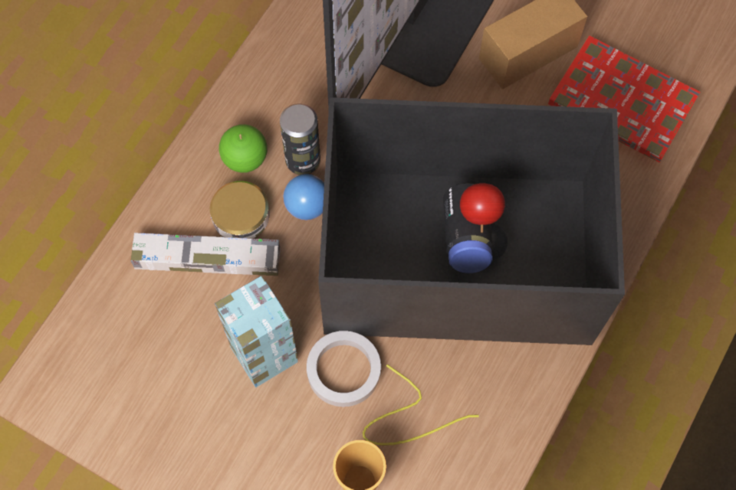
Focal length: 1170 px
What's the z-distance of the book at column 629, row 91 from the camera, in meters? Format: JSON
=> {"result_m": 1.78}
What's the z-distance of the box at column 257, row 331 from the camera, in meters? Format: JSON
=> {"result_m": 1.45}
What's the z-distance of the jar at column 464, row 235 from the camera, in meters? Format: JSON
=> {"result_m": 1.58}
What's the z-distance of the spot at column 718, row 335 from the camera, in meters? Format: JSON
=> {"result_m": 2.52}
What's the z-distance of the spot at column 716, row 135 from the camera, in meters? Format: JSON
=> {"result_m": 2.70}
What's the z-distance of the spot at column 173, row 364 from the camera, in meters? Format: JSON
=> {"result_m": 1.63}
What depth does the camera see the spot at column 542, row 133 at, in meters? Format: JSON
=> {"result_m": 1.60}
